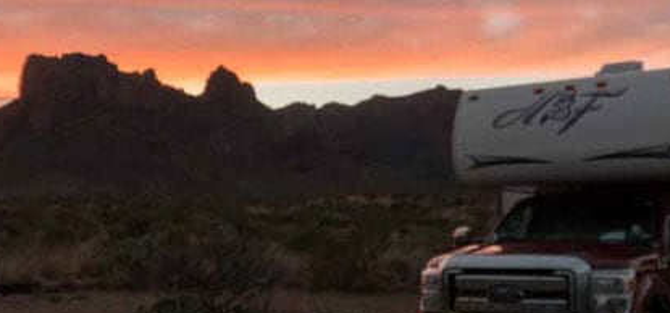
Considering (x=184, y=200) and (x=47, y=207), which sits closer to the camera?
(x=47, y=207)

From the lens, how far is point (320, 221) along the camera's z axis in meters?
37.8

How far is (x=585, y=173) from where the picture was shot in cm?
1097

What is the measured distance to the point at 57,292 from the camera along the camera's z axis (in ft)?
59.8

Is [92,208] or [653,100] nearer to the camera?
[653,100]

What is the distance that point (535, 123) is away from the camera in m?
11.4

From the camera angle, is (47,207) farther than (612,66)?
Yes

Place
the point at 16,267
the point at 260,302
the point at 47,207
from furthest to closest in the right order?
the point at 47,207, the point at 16,267, the point at 260,302

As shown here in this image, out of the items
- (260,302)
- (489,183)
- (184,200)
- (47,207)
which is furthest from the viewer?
(184,200)

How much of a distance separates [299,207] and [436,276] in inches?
1673

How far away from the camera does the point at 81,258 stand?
2089 cm

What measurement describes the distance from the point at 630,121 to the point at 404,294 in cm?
938

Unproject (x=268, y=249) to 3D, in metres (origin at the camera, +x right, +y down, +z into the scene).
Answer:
(-1.24, 1.73, 20.28)

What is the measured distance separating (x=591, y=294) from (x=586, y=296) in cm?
4

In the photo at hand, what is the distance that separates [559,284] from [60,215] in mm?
29834

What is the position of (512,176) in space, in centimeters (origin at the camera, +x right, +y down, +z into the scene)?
(186, 21, 1148)

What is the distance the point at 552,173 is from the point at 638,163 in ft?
2.88

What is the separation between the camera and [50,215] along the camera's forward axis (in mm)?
37409

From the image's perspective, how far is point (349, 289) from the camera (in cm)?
1957

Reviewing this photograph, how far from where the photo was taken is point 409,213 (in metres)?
44.7

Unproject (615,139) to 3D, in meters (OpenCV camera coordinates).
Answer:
(2.76, -0.17, 10.79)

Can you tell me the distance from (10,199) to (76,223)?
3316cm

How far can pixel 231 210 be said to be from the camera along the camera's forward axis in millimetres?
45176
